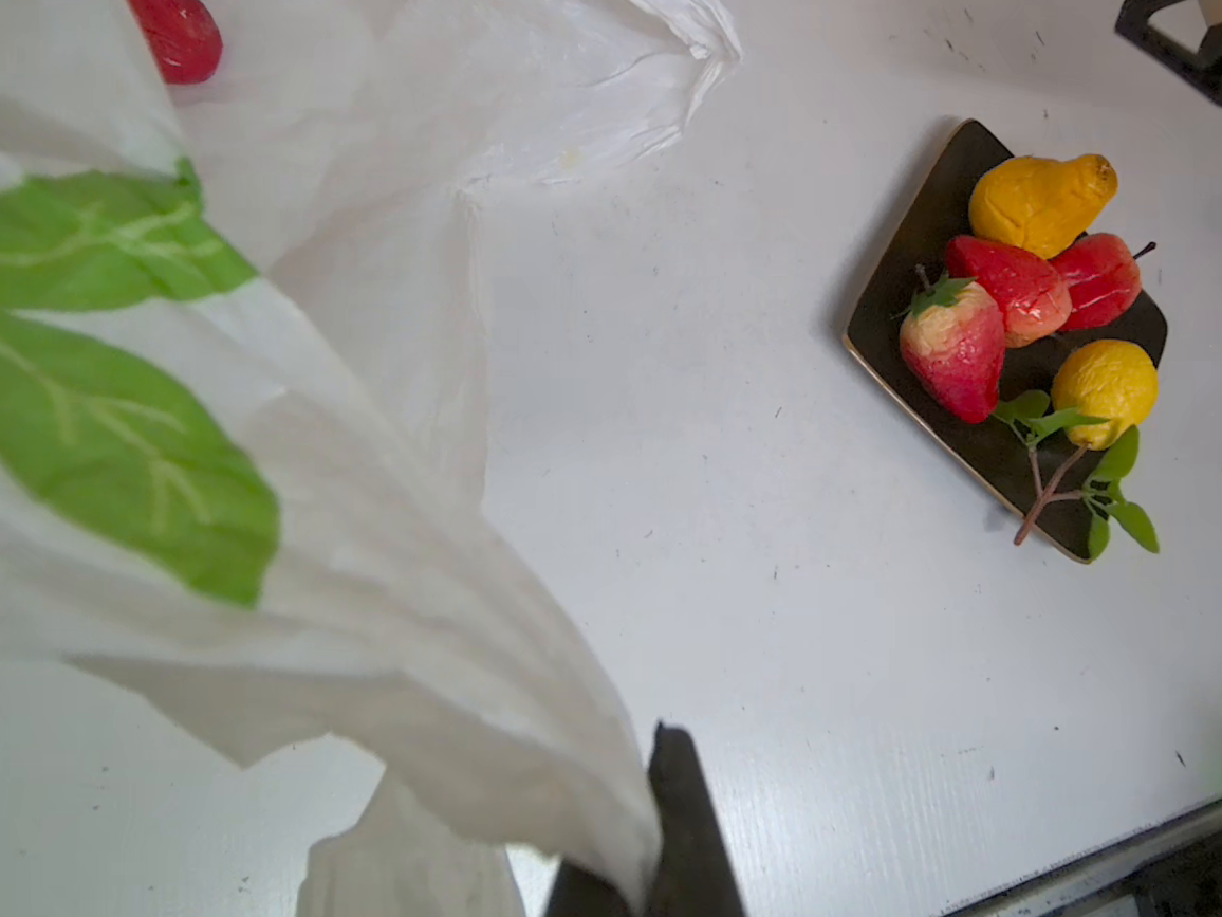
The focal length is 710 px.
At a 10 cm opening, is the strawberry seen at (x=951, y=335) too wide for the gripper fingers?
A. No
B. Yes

A.

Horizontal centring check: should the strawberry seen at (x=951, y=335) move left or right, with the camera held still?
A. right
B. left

B.

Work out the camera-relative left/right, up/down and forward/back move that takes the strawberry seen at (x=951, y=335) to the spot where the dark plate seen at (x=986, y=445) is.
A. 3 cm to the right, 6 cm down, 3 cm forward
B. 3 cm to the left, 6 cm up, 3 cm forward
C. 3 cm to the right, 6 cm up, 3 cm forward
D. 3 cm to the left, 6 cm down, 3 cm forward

A.

